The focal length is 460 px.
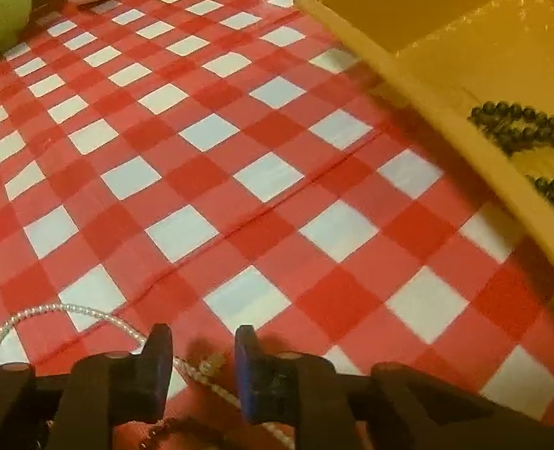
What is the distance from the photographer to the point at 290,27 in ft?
1.130

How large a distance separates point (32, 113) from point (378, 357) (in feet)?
0.955

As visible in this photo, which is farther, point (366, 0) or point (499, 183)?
point (366, 0)

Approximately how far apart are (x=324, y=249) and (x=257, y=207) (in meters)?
0.041

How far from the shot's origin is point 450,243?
0.198m

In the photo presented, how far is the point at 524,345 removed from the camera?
0.531 ft

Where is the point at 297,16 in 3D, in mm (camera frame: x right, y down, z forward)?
(22, -172, 357)

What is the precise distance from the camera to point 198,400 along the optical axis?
0.162 meters

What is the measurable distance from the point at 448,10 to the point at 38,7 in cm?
44.3

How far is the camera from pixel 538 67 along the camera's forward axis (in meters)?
0.243

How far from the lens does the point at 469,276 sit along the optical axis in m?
0.185

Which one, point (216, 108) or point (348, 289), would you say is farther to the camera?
point (216, 108)

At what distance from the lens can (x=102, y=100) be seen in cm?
30.1

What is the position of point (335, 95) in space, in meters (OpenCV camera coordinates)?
(0.037, -0.079, 0.277)

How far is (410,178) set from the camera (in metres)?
0.226

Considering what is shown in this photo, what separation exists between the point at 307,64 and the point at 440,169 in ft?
0.419

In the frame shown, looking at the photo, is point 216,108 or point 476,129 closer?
point 476,129

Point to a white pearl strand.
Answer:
(69,310)
